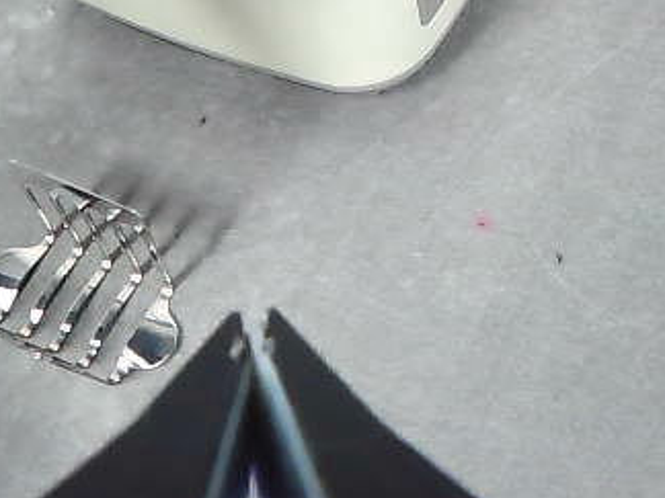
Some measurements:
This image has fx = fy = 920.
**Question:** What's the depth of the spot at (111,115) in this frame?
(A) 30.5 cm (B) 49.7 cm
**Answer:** B

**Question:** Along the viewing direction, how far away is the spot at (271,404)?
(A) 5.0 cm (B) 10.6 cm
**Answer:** B

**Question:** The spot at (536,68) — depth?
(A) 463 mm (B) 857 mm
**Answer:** A

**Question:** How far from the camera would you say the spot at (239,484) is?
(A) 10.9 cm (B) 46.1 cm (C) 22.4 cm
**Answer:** A

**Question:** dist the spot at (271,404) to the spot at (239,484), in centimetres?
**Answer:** 1.1 cm.

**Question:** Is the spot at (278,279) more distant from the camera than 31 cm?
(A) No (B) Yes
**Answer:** B

